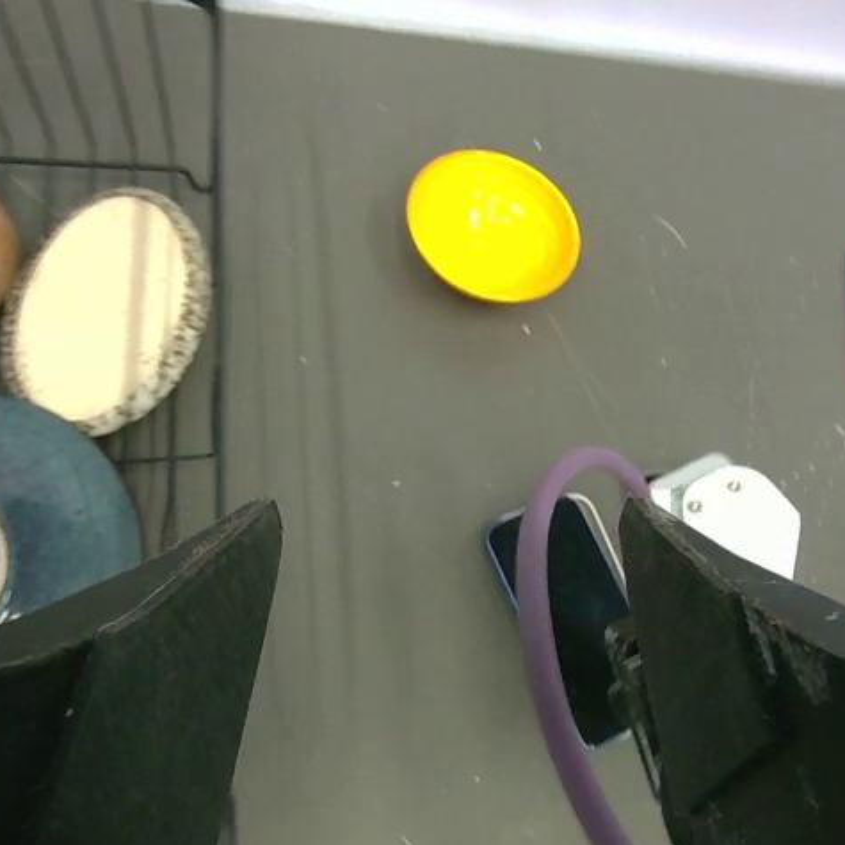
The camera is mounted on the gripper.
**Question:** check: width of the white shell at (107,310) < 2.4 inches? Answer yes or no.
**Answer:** no

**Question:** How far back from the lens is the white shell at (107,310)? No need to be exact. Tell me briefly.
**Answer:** Around 16 inches.

